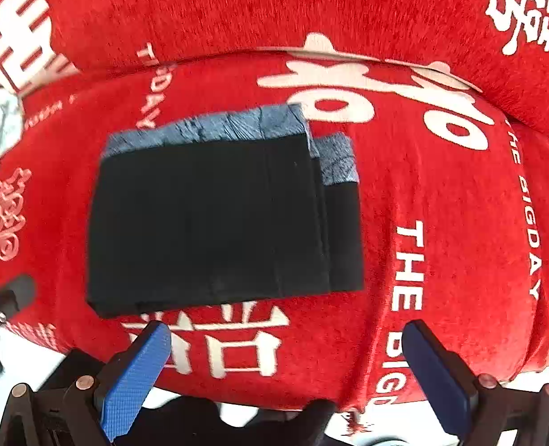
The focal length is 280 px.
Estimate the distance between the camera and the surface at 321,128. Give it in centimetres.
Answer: 33.5
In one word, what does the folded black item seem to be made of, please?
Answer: Fabric
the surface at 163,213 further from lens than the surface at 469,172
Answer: no
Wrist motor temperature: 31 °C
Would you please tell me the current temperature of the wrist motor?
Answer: The wrist motor temperature is 31 °C.
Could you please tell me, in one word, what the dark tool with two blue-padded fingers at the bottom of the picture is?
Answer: Gripper
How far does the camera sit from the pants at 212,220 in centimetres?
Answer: 24.8
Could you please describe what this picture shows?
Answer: A folded black garment with a patterned grey band lies on red fabric printed with white lettering and characters, with the gripper's two blue-padded fingers in view below.
